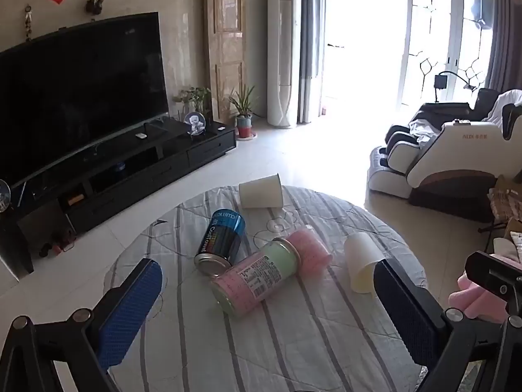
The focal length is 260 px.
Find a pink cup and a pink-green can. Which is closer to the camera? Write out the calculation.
Pink cup: at (311, 249), depth ≈ 39.4 cm
Pink-green can: at (257, 278), depth ≈ 34.1 cm
Comparison: 34.1 < 39.4
Closer: pink-green can
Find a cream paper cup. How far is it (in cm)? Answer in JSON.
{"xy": [363, 262], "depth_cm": 35.4}
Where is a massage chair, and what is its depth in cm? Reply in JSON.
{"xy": [462, 149], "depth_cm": 128.1}
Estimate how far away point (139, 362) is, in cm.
26.5
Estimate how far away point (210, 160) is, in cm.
216.2
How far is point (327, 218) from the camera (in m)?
0.53
